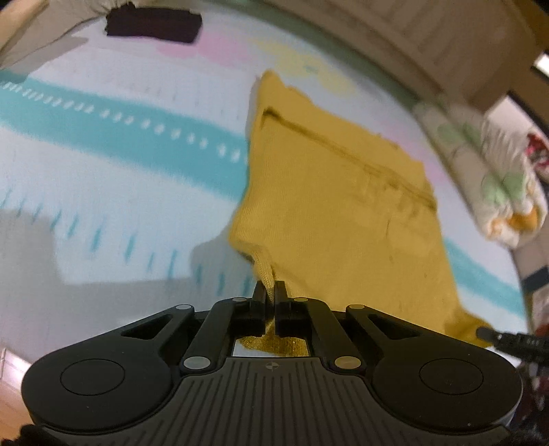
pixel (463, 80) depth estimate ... 90.6 cm
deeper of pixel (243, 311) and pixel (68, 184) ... pixel (68, 184)
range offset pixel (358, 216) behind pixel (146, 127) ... 6.6 cm
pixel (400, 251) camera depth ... 29.0 cm
